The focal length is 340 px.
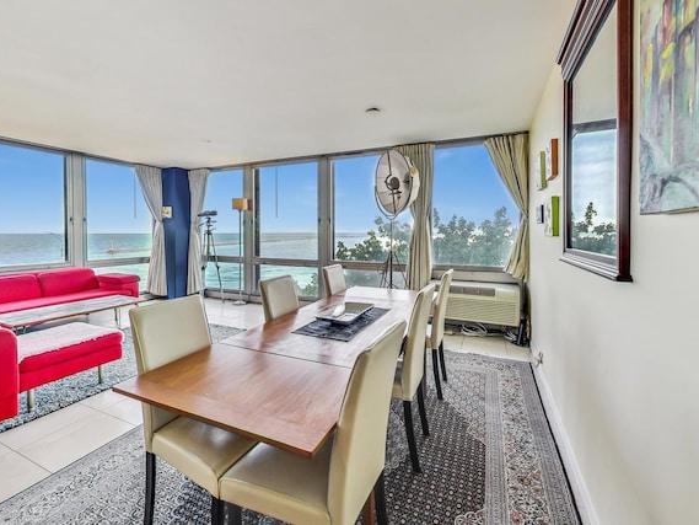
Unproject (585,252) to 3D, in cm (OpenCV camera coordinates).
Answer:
(109, -5, 159)

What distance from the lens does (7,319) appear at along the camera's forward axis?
10.3 feet

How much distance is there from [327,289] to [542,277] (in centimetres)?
190

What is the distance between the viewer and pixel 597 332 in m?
1.48

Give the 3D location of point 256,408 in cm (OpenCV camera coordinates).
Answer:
(-30, 47, 110)

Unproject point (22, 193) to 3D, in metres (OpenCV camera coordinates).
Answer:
(-4.61, -0.97, 4.73)

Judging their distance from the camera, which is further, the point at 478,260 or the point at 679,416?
the point at 478,260

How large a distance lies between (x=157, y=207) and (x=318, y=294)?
131 inches

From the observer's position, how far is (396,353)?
1.22m

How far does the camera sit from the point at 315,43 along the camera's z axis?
216 cm

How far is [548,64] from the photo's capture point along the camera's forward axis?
2451 millimetres

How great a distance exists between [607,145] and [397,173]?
100 inches

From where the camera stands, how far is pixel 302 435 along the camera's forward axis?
0.95 meters

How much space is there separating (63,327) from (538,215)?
4313 mm

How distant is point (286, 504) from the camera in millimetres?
1010

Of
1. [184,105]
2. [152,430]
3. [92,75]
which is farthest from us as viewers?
[184,105]

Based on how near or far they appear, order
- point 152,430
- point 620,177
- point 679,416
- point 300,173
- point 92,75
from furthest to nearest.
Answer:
point 300,173
point 92,75
point 152,430
point 620,177
point 679,416

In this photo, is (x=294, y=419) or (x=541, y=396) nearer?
(x=294, y=419)

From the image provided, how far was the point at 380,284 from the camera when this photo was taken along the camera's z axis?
4.99 metres

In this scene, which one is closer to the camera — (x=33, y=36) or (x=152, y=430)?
(x=152, y=430)

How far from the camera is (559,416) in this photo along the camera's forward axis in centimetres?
213

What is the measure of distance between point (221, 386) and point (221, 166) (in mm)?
5624

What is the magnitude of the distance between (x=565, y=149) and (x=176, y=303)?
7.37ft
